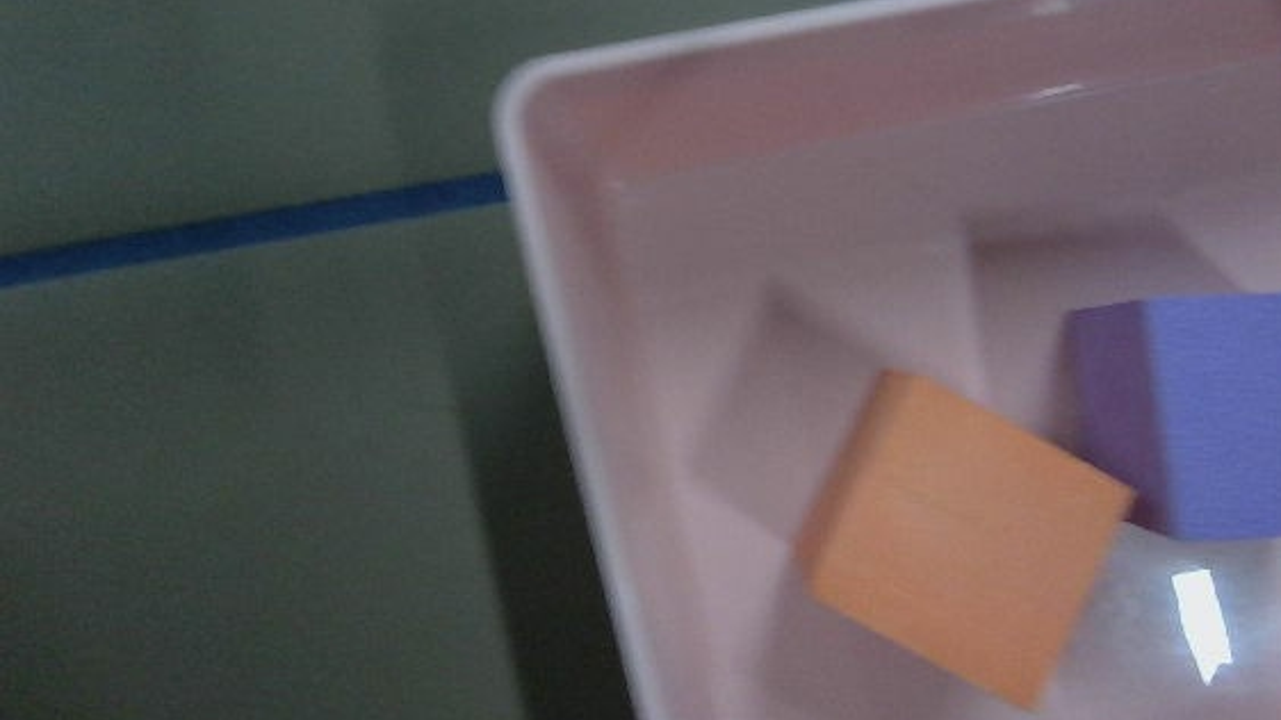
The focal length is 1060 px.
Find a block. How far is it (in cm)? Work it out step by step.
Location: (960, 534)
Edge pixels: (904, 645), (1016, 426)
Apparent size = √((1016 - 904)² + (645 - 426)²) = 246 px
Real size ≈ 6.2 cm
Distance from the camera = focal length × real size / apparent size = 1060 × 6.2 / 246 = 26.7 cm
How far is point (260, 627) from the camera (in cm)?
32.6
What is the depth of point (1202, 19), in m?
0.28
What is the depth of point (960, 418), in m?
0.27
